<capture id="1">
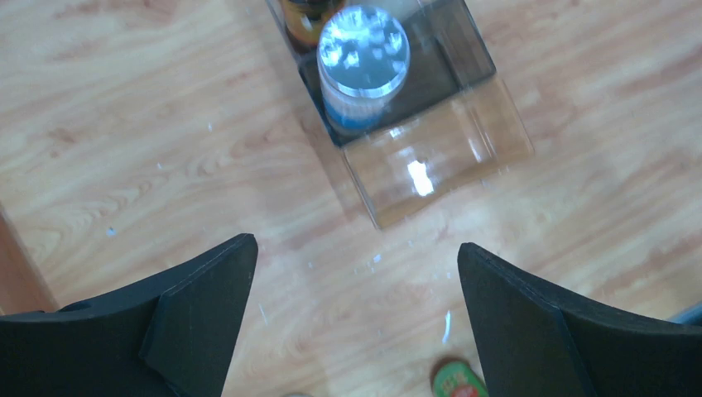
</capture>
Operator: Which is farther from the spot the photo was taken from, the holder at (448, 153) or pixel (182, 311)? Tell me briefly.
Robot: That's the holder at (448, 153).
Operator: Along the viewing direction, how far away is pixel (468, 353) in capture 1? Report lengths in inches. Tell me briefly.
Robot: Approximately 15 in.
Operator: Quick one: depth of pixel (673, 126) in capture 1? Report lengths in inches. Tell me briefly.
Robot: Looks like 16 in.
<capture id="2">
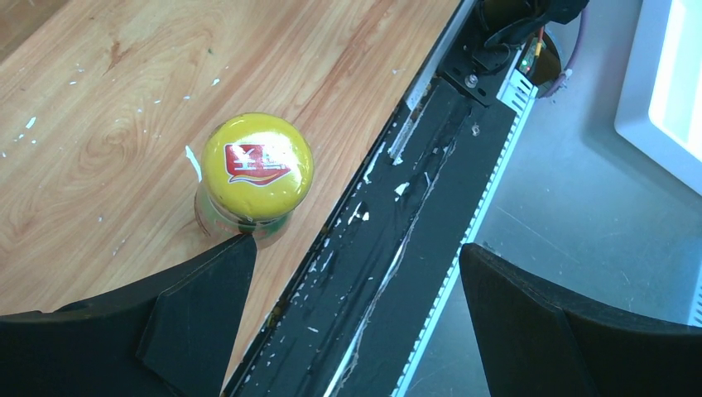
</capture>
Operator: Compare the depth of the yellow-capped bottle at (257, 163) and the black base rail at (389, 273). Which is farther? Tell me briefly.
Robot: The black base rail, I'd say.
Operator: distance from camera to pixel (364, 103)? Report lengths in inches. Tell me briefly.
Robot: 13 in, roughly.
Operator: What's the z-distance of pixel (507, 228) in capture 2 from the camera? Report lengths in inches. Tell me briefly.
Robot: Pixel (507, 228) in capture 2 sits about 15 in away.
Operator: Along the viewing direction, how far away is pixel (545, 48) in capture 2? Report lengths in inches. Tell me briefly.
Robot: Somewhere near 17 in.
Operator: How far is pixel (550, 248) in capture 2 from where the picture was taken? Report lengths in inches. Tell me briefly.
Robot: Its depth is about 15 in.
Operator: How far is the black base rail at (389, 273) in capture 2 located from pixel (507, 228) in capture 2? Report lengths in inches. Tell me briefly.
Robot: roughly 6 in
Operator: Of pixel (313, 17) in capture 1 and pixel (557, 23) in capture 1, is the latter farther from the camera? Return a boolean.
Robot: true
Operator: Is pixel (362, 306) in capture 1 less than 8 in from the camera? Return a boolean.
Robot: false
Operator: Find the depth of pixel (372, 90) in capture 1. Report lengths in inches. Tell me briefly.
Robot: About 9 in from the camera.
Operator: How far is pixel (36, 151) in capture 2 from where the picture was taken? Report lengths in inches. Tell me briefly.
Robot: Around 9 in.
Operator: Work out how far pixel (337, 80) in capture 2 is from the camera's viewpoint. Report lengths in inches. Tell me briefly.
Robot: It's 13 in away.
